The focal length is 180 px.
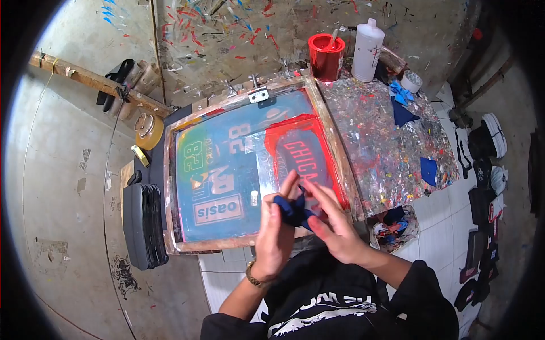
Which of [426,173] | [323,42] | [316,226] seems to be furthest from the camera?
[323,42]

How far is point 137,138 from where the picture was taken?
0.560 m

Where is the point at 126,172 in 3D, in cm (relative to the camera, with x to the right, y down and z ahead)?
(-72.8, -0.4, 62.5)

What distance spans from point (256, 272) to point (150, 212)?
1.482 feet

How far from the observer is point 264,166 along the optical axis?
0.481 meters

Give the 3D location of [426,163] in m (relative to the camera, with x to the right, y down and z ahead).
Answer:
(0.465, -0.030, 0.387)

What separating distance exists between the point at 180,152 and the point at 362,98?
2.132 feet

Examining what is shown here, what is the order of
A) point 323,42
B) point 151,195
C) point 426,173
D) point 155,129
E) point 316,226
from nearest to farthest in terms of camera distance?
point 316,226
point 426,173
point 323,42
point 151,195
point 155,129

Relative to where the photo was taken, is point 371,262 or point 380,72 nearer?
point 371,262

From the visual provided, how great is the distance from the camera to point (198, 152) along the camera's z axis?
53.7 centimetres

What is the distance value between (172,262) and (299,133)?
3.560 ft

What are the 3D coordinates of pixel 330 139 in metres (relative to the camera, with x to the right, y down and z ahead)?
(0.140, -0.087, 0.428)

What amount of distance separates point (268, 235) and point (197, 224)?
13.56 inches

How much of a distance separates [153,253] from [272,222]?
1.596 ft

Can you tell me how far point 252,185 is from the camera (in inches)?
18.68

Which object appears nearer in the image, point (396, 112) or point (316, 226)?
point (316, 226)

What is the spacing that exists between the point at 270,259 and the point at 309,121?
391 mm

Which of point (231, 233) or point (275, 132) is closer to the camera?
point (231, 233)

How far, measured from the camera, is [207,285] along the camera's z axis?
1.066 meters

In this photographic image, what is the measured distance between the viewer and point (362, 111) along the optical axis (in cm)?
46.8

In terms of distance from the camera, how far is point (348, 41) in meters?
0.461

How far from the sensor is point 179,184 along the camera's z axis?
525 millimetres

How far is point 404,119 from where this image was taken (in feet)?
1.425
